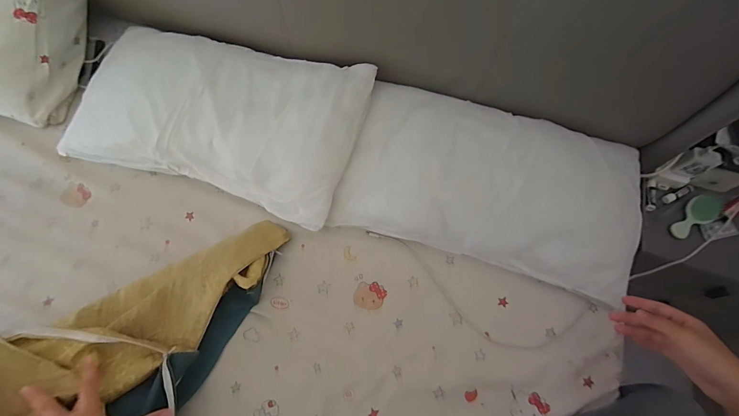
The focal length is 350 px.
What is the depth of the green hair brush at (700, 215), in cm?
71.7
